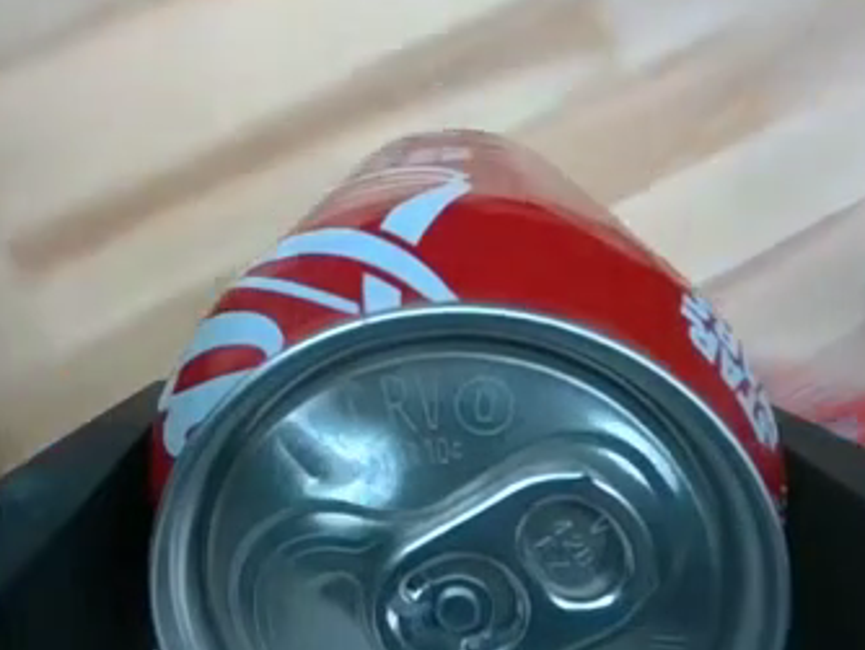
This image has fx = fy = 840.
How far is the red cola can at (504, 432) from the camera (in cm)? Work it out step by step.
Physical size ≈ 5.9 cm
Opposite edges: (156, 432), (775, 432)
Size in pixels = 775 − 156 = 619 px
Distance from the camera = focal length × physical size / size in pixels = 840 × 5.9 / 619 = 8.0 cm
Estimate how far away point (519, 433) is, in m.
0.074
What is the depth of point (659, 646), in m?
0.076
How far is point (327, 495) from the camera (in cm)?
7.5
